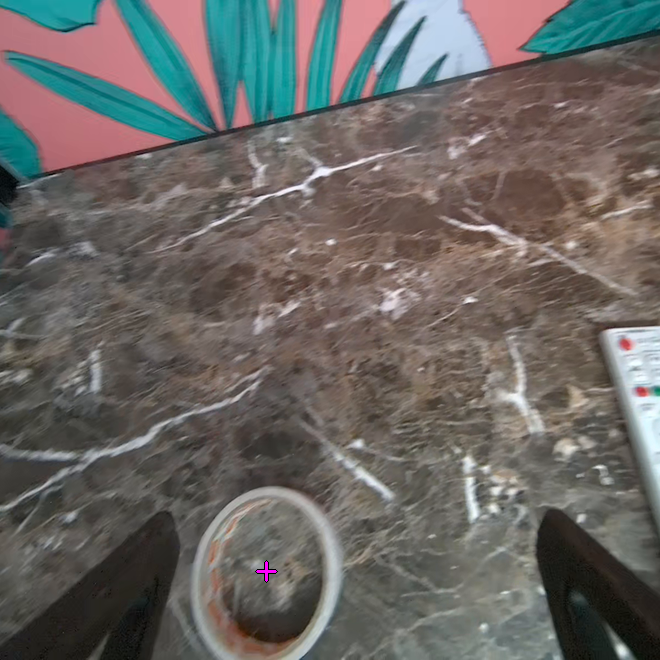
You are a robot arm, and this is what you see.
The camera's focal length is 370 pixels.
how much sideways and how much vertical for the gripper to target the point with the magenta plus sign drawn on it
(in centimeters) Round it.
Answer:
left 6 centimeters and down 16 centimeters
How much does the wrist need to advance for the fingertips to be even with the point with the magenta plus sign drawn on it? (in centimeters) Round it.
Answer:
9 centimeters
